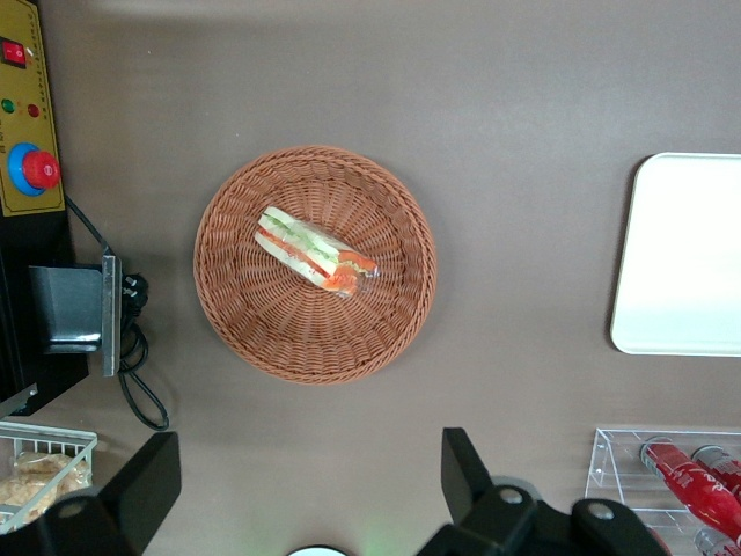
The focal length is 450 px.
The reddish-brown woven basket has a width of 29 centimetres.
The range from the camera to the reddish-brown woven basket is 60 centimetres.
